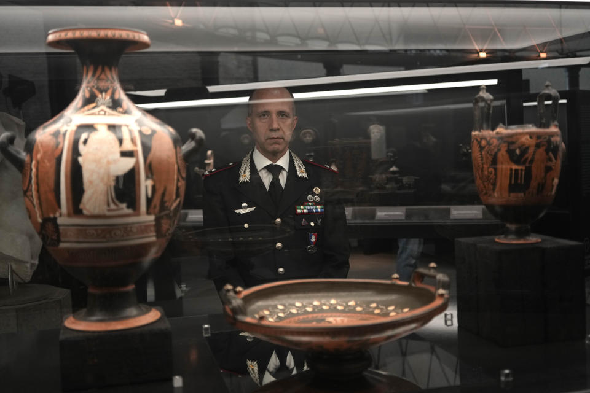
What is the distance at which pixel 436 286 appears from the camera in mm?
1729

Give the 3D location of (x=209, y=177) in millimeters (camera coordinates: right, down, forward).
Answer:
(-329, -72, 2416)

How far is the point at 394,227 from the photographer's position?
261 cm

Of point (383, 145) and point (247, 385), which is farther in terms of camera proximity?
point (383, 145)

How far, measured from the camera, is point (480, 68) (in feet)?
8.56

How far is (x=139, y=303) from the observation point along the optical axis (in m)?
2.05

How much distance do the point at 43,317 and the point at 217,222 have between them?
0.72 meters

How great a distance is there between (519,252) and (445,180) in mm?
457

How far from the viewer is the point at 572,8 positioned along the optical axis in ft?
9.01

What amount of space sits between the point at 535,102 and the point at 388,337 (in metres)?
1.47

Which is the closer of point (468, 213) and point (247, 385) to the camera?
point (247, 385)

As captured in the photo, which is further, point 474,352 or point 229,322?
point 474,352

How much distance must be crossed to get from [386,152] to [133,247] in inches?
48.5

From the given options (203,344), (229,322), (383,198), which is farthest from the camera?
(383,198)

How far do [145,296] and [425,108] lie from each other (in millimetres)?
1345

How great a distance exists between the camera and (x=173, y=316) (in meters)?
2.42

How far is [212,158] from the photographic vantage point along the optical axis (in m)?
2.41

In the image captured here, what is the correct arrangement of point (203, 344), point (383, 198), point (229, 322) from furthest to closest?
point (383, 198) > point (203, 344) > point (229, 322)

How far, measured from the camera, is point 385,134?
2.57 m

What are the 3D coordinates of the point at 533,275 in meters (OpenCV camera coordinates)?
(0.88, 0.29, 2.31)

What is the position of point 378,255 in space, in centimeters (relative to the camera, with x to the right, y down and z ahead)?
(34, 24, 256)

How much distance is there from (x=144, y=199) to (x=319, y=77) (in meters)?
1.05

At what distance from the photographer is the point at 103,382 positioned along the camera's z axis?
1767 mm
